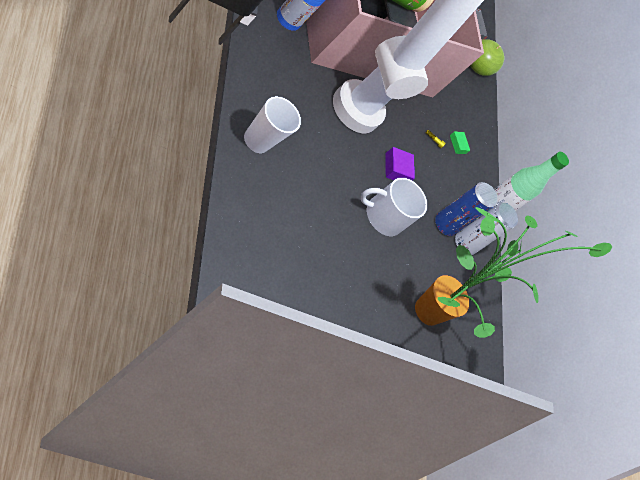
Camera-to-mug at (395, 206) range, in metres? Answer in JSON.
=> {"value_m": 2.25}
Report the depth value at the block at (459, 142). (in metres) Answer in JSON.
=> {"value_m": 2.52}
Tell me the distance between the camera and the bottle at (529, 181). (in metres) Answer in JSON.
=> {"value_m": 2.37}
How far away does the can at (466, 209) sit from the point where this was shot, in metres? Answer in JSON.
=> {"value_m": 2.33}
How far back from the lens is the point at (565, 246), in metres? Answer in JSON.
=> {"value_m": 2.78}
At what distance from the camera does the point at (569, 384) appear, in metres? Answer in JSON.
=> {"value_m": 2.61}
